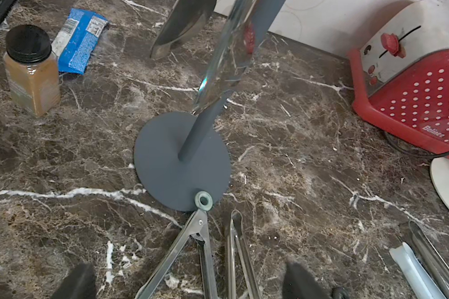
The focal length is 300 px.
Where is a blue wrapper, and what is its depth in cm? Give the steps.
Position in the image: (73, 44)
Edge pixels: (58, 32), (93, 49)
Apparent size = sqrt((93 - 58)**2 + (49 - 32)**2) = 39 px
True size ~ 5.5 cm
Distance from the camera = focal length * true size / apparent size = 300 * 5.5 / 39 = 42.3 cm
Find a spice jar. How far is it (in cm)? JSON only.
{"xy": [28, 59], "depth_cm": 31.1}
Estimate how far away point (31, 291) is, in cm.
29.0
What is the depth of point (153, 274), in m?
0.311
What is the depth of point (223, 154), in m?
0.438
